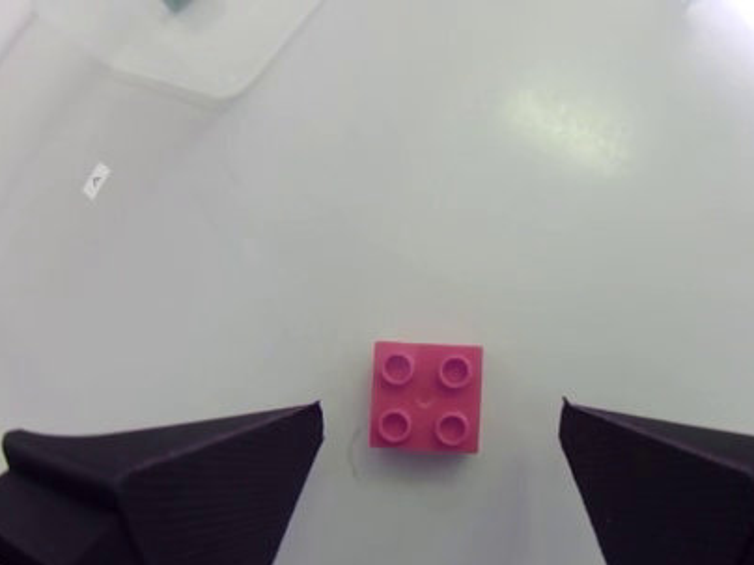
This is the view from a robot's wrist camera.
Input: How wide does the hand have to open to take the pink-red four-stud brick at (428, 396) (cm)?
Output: 3.2
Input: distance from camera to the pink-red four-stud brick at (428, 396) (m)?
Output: 0.119
